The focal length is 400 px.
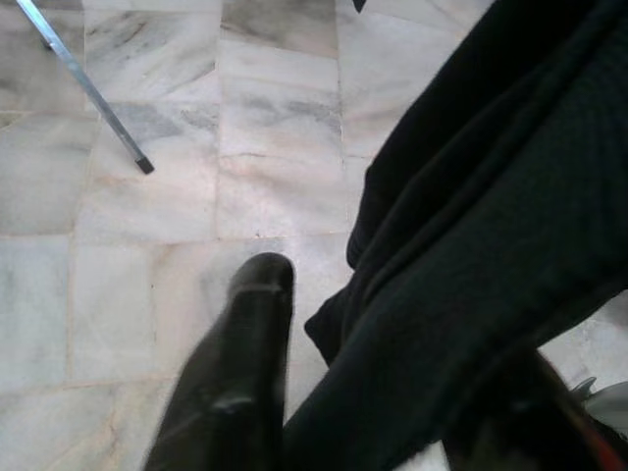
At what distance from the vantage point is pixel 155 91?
3.055 feet

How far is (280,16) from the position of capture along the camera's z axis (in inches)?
41.96

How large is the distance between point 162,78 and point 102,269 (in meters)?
0.484

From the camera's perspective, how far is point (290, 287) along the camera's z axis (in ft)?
0.289

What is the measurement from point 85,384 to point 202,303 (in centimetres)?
23.0

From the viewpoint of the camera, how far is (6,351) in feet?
2.232

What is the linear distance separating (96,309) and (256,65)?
0.670m

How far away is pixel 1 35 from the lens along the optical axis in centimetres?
96.3

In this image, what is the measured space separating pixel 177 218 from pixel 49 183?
0.277 meters

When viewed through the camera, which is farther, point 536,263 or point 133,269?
point 133,269

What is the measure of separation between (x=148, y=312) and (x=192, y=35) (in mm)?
718

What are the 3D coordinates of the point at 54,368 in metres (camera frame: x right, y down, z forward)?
(-0.450, 0.227, 0.677)

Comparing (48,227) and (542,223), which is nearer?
(542,223)

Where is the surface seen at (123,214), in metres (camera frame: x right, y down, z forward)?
(-0.391, -0.044, 0.798)

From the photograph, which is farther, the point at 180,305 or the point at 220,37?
the point at 220,37

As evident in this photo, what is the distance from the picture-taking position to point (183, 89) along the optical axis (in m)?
0.940

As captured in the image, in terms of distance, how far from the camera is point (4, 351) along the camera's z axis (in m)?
0.680

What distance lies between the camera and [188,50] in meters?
0.993

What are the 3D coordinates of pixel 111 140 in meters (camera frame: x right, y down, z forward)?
(-0.450, -0.208, 0.863)

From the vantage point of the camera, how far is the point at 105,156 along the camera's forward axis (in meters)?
0.847

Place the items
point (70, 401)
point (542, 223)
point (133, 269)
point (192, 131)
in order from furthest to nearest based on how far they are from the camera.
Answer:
point (192, 131), point (133, 269), point (70, 401), point (542, 223)

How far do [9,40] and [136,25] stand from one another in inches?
11.59

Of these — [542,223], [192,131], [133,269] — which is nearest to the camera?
[542,223]
